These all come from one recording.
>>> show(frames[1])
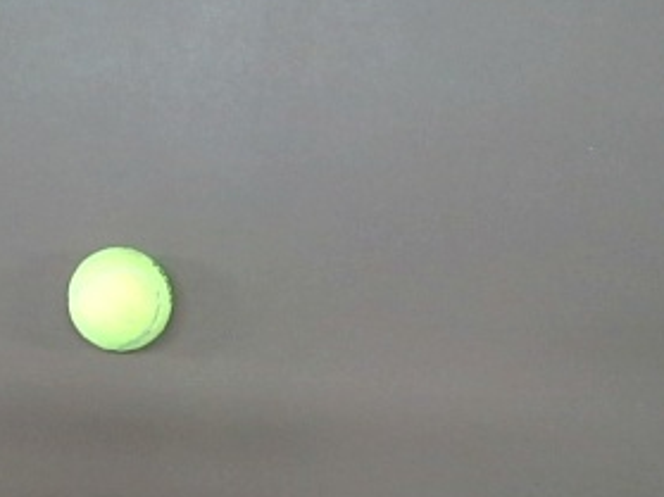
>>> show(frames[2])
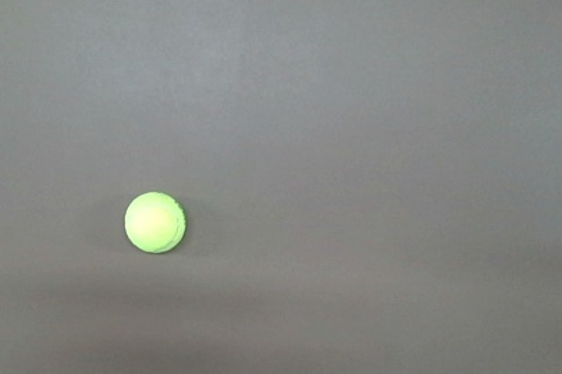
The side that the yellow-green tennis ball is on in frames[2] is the left.
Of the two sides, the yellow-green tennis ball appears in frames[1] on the left.
